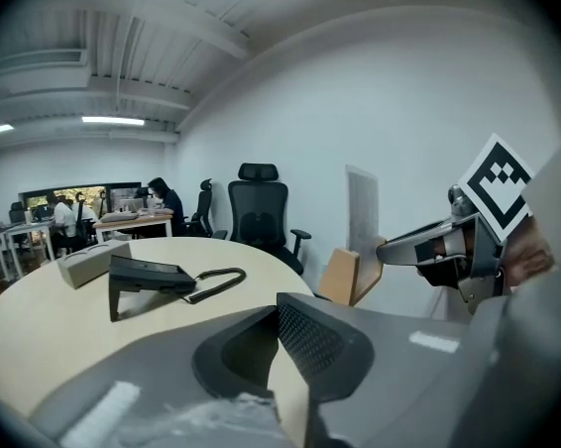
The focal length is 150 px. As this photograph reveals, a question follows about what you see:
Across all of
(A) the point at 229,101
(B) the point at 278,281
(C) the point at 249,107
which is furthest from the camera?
(A) the point at 229,101

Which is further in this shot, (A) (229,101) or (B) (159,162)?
(B) (159,162)

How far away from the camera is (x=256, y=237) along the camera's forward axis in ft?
4.019

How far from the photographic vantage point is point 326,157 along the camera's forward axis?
103.5 centimetres

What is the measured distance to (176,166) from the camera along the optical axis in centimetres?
299.6

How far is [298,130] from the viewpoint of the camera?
3.676 feet

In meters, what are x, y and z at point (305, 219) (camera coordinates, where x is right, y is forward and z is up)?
(0.209, 1.225, 0.037)

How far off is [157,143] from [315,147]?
4.068m

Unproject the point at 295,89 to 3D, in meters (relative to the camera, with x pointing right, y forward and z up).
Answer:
(0.152, 1.053, 1.193)

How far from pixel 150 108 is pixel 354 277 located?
423.9cm

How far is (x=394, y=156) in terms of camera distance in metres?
0.765

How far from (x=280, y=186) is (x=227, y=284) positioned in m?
1.050

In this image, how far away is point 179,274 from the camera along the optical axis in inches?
12.37

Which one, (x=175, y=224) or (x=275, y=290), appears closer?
(x=275, y=290)

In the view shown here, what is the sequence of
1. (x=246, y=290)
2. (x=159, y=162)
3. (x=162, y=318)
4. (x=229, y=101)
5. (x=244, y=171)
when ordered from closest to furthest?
(x=162, y=318) → (x=246, y=290) → (x=244, y=171) → (x=229, y=101) → (x=159, y=162)

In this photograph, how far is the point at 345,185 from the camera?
995 mm

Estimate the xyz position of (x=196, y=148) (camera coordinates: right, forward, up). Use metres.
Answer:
(-1.471, 2.240, 1.345)

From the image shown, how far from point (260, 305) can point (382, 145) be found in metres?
1.098

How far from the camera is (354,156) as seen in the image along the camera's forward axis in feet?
3.019

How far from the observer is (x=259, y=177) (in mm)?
1249

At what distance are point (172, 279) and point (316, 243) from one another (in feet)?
3.501

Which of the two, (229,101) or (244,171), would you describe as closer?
(244,171)

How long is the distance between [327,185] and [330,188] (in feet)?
0.106
